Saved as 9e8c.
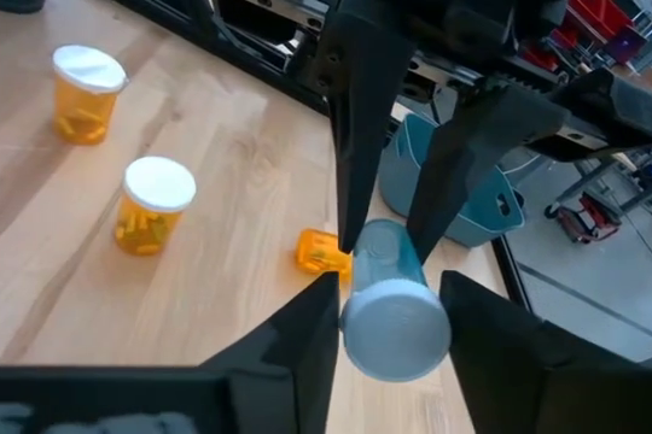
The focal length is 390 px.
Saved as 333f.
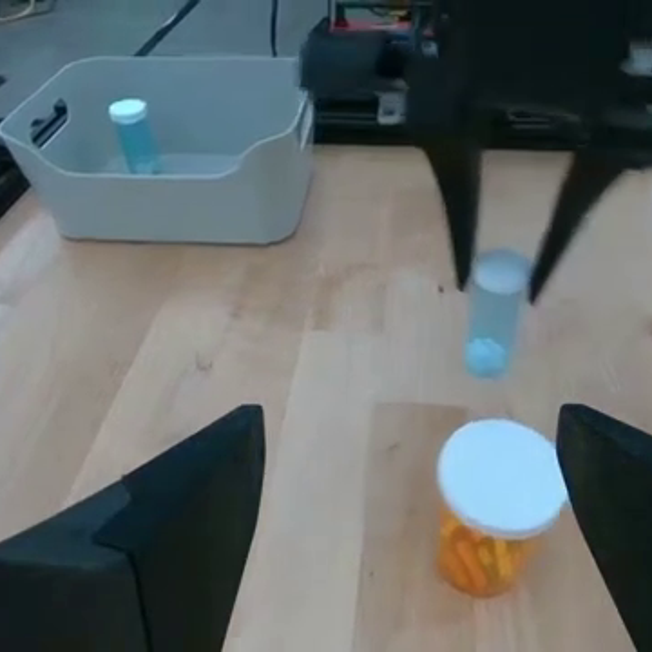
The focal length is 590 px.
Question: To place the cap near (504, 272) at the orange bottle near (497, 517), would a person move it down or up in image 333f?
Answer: Down.

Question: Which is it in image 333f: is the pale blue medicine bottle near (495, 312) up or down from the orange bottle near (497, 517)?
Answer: Up.

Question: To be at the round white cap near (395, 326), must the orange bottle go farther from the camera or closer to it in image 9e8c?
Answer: Closer.

